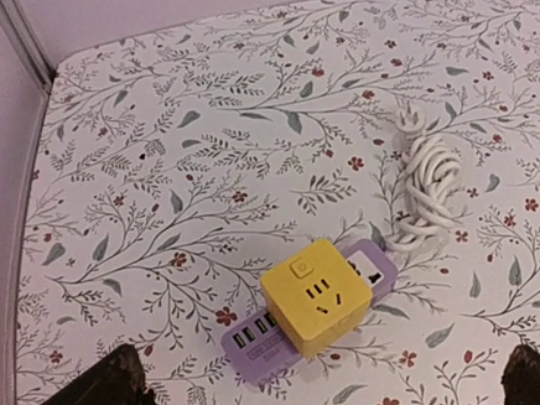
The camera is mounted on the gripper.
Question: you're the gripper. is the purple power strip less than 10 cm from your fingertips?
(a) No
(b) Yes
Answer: (a)

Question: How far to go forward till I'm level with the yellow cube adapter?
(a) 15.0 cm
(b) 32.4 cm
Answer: (a)

